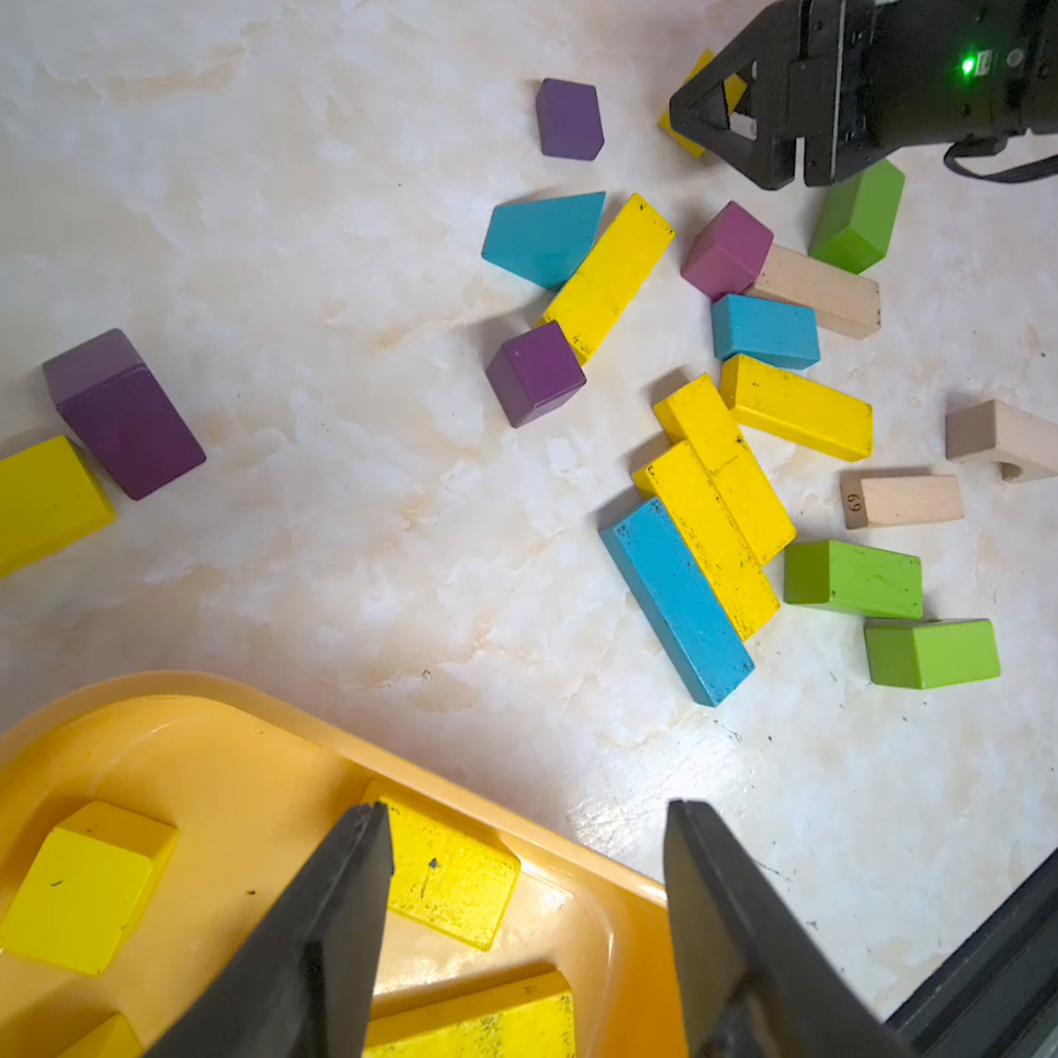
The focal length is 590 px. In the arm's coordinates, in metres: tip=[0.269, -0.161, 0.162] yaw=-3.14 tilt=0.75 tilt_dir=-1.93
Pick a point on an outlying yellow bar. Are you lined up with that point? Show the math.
Outlying yellow bar: pixel (6, 516)
Spot straight below the gripper: (403, 729)
Gap right in the picture: about -0.133 m
Gap up in the picture: about 0.069 m
Picture right, in the arm's axes = (cos(yaw), sin(yaw)) = (cos(-3.14), sin(-3.14)) = (-1.000, -0.002)
Picture up, in the arm's axes = (-sin(yaw), cos(yaw)) = (0.002, -1.000)
Move = gap right * picture right + gap up * picture up = -0.133 * (-1.000, -0.002) + 0.069 * (0.002, -1.000) = (0.133, -0.069) m
Target = tip + move = (0.269, -0.161) + (0.133, -0.069) = (0.402, -0.230) m
Length of the move = sqrt(0.133^2 + (-0.069)^2) = 0.150 m
Lined up (within 0.02 m)? 0.150 >= 0.02, so no
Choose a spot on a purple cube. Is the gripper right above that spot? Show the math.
Purple cube: pixel (535, 372)
Spot straight below the gripper: (403, 729)
Gap right in the picture: about 0.046 m
Gap up in the picture: about 0.135 m
Picture right, in the arm's axes = (cos(yaw), sin(yaw)) = (cos(-3.14), sin(-3.14)) = (-1.000, -0.002)
Picture up, in the arm's axes = (-sin(yaw), cos(yaw)) = (0.002, -1.000)
Move = gap right * picture right + gap up * picture up = 0.046 * (-1.000, -0.002) + 0.135 * (0.002, -1.000) = (-0.046, -0.135) m
Target = tip + move = (0.269, -0.161) + (-0.046, -0.135) = (0.223, -0.296) m
Length of the move = sqrt((-0.046)^2 + (-0.135)^2) = 0.143 m
Lined up (within 0.02 m)? 0.143 >= 0.02, so no
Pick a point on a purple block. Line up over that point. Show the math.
Purple block: pixel (112, 402)
Spot straight below the gripper: (403, 729)
Gap right in the picture: about -0.104 m
Gap up in the picture: about 0.105 m
Picture right, in the arm's axes = (cos(yaw), sin(yaw)) = (cos(-3.14), sin(-3.14)) = (-1.000, -0.002)
Picture up, in the arm's axes = (-sin(yaw), cos(yaw)) = (0.002, -1.000)
Move = gap right * picture right + gap up * picture up = -0.104 * (-1.000, -0.002) + 0.105 * (0.002, -1.000) = (0.104, -0.105) m
Target = tip + move = (0.269, -0.161) + (0.104, -0.105) = (0.373, -0.266) m
Length of the move = sqrt(0.104^2 + (-0.105)^2) = 0.148 m
Lined up before the move (within 0.02 m)? 0.148 >= 0.02, so no
